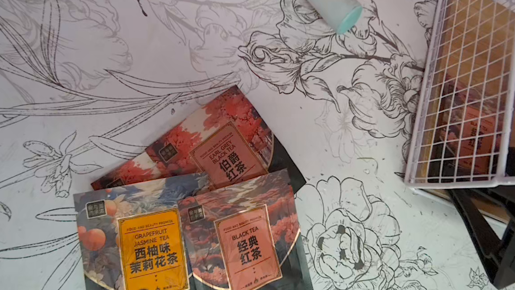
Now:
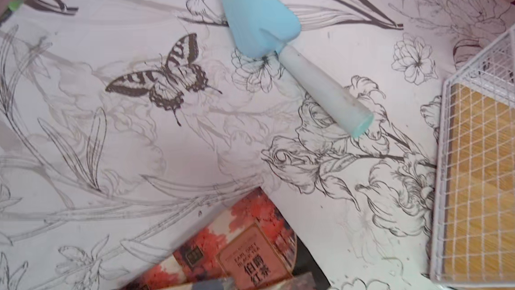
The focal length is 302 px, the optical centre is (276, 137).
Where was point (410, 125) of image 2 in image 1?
[401, 24]
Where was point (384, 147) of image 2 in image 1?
[371, 47]
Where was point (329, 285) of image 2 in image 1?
[304, 181]
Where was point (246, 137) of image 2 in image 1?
[221, 31]
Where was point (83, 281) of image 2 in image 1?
[54, 175]
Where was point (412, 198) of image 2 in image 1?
[394, 101]
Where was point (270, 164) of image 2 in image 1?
[247, 62]
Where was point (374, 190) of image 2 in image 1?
[356, 92]
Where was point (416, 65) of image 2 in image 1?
out of view
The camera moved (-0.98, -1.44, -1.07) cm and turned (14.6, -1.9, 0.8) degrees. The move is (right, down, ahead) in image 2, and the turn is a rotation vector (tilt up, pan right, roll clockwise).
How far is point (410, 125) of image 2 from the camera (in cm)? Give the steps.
Same point in image 1: (401, 24)
Lens distortion: small, but non-square pixels can throw off triangulation
Depth by eye ~ 30.3 cm
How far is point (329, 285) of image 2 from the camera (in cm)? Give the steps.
Same point in image 1: (304, 181)
Lens distortion: small, but non-square pixels can throw off triangulation
Depth by eye ~ 22.8 cm
